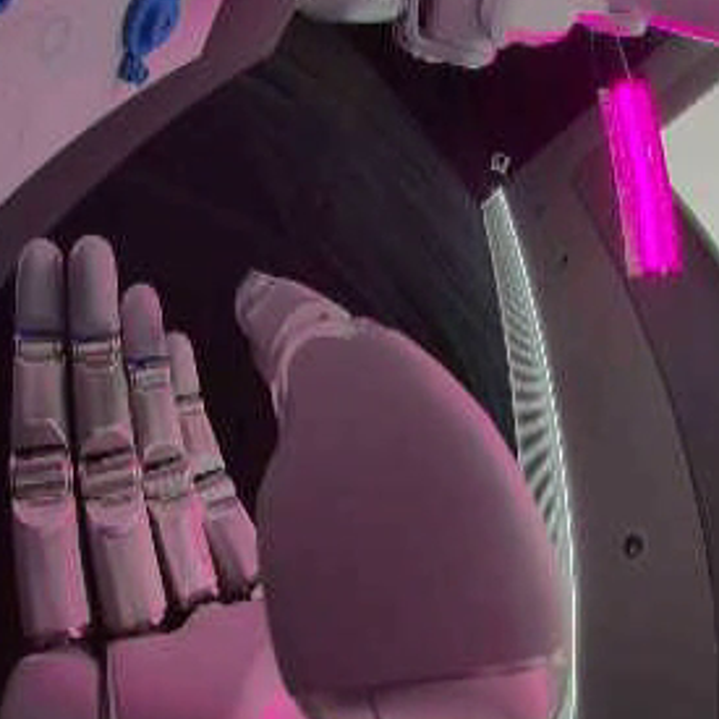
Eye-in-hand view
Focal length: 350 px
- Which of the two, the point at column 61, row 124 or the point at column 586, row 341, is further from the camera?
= point at column 586, row 341
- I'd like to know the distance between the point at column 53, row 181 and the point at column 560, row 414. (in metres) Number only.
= 2.39
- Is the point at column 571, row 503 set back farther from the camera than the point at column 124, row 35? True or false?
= True.
